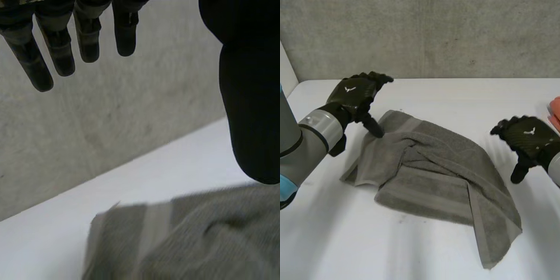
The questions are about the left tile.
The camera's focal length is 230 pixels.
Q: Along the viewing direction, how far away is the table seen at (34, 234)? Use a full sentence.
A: The camera's distance to the table seen at (34, 234) comes out to 42.0 cm.
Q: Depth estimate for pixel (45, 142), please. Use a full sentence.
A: The camera's distance to pixel (45, 142) comes out to 57.6 cm.
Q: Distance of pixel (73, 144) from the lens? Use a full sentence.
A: Relative to the camera, pixel (73, 144) sits at a depth of 61.2 cm.
